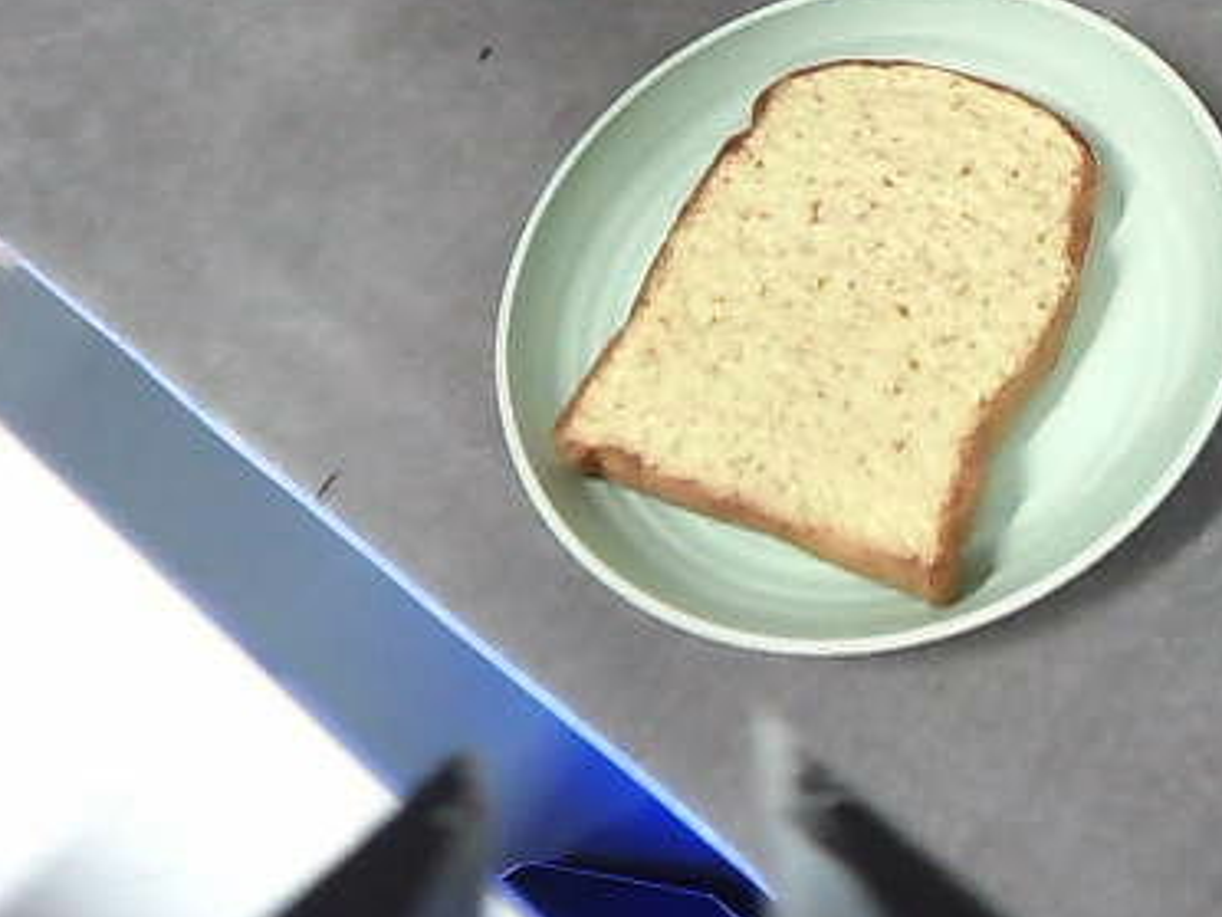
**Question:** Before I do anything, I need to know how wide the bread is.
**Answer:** I'd estimate 11.0 centimetres.

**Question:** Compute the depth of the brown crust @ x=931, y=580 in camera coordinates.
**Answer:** 35.4 centimetres.

